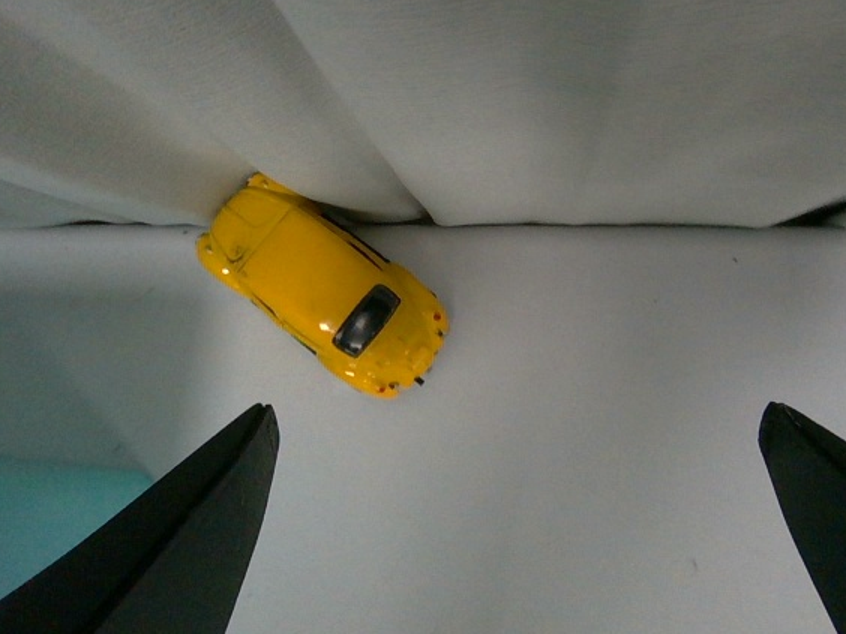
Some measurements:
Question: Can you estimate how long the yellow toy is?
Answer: 3.8 inches.

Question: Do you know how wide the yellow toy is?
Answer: 1.6 inches.

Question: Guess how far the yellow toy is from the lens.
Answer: 8.2 inches.

